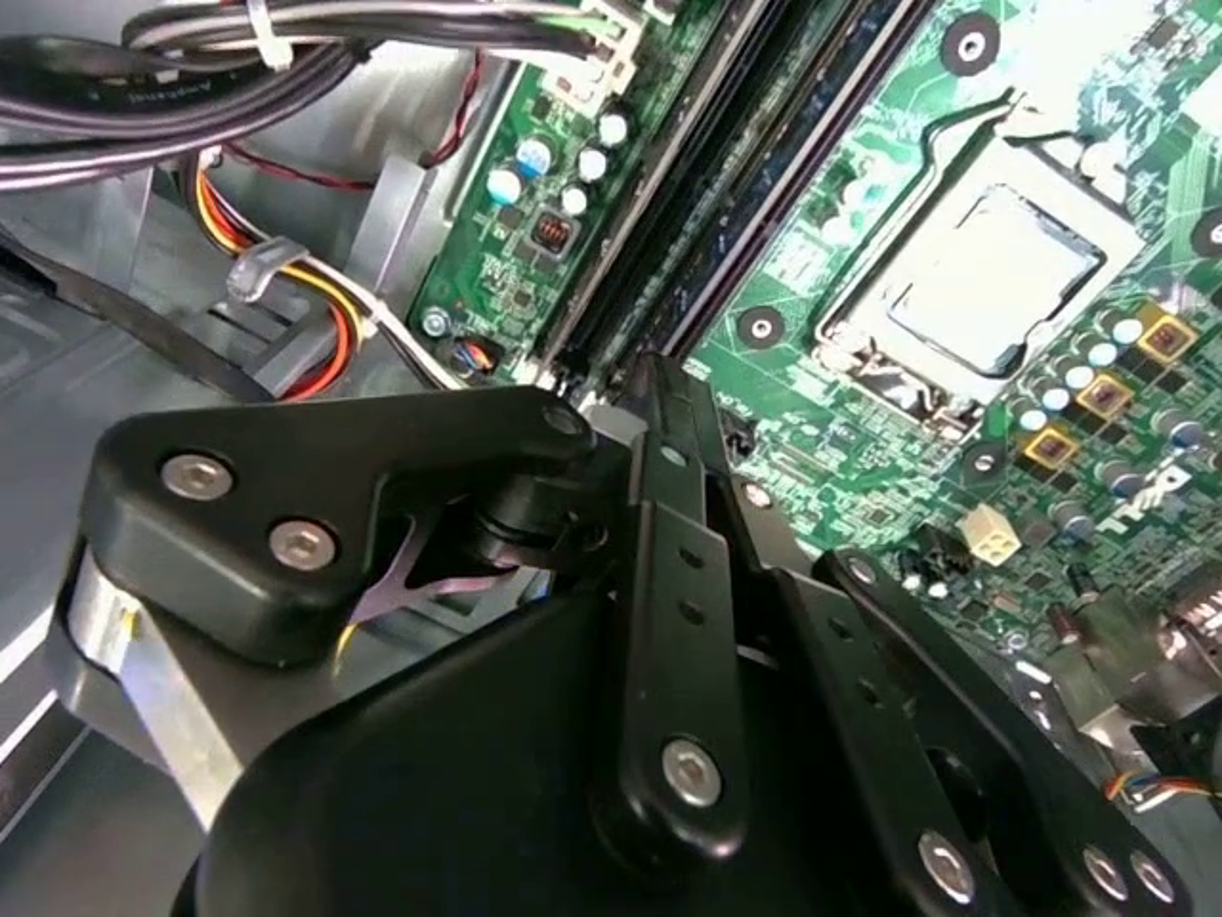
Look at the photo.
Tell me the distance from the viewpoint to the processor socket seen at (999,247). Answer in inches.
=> about 6.8 in
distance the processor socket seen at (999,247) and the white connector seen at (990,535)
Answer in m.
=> about 0.080 m
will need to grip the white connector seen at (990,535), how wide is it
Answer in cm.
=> about 1.3 cm
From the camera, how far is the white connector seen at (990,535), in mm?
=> about 208 mm
